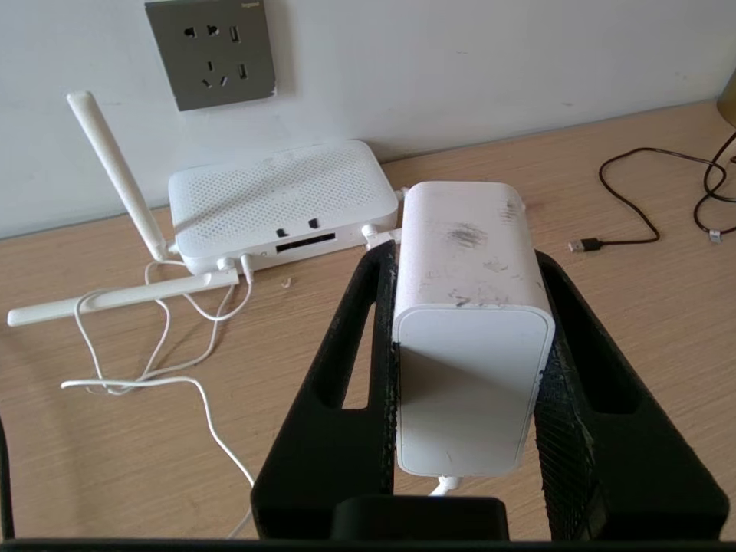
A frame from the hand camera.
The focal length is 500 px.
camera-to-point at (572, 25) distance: 50 centimeters.
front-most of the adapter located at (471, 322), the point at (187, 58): The adapter located at (471, 322).
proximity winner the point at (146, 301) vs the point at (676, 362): The point at (676, 362).
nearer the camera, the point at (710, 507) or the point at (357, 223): The point at (710, 507).
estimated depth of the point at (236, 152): 49 centimeters.
